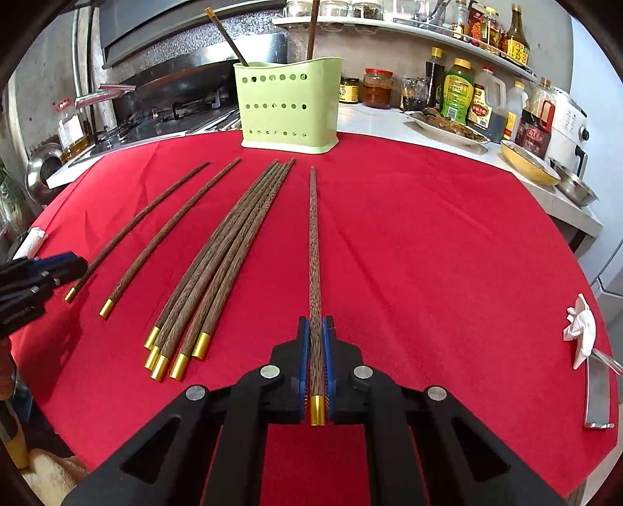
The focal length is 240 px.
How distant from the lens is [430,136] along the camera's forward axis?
1.363 feet

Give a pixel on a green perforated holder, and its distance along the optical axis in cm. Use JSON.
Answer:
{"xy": [290, 105], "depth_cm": 25.9}

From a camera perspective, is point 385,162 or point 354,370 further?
point 385,162

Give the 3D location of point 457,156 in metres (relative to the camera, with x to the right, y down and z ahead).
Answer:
(0.253, -0.193, 0.337)

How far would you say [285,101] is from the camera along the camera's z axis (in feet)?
0.840

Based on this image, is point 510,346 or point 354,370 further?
point 510,346

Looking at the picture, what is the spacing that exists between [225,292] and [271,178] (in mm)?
148

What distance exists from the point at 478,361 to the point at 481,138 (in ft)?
1.789

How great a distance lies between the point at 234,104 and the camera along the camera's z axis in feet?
1.961

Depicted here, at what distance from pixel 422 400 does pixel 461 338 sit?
0.090 meters

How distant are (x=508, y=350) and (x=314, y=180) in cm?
23.5

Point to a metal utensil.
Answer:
(598,393)

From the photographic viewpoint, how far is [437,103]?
0.556 meters

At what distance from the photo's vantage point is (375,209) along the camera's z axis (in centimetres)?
21.3

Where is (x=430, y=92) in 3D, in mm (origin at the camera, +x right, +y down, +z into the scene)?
(358, -534, 531)

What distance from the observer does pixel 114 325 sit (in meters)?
0.126

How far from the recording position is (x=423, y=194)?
0.236 meters

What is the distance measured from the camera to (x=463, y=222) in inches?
8.15

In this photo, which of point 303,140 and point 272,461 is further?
point 303,140
